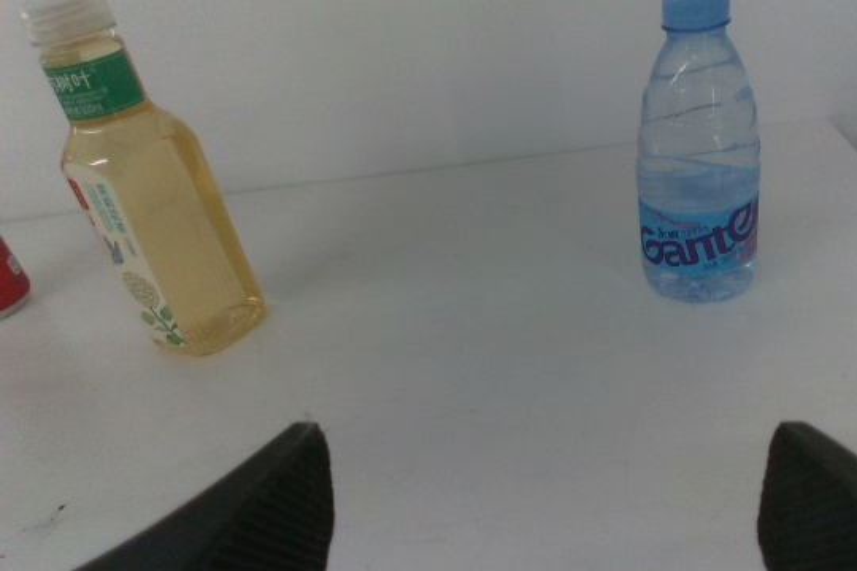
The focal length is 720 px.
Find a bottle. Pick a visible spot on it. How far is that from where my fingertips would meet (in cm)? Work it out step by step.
Where the fingertips would meet: pixel (541, 482), depth ≈ 11.9 cm
Bottle: pixel (135, 167), depth ≈ 37.5 cm
Ahead = object depth - fingertip depth = 37.5 - 11.9 = 25.6 cm
Right of the fingertips ≈ -19.5 cm
Down from the fingertips ≈ -9.6 cm
Straight-line distance = sqrt(ahead^2 + right^2 + down^2) = sqrt(25.6^2 + (-19.5)^2 + (-9.6)^2) = 33.6 cm
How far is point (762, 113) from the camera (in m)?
0.60
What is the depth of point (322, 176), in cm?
64.2
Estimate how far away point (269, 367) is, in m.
0.42
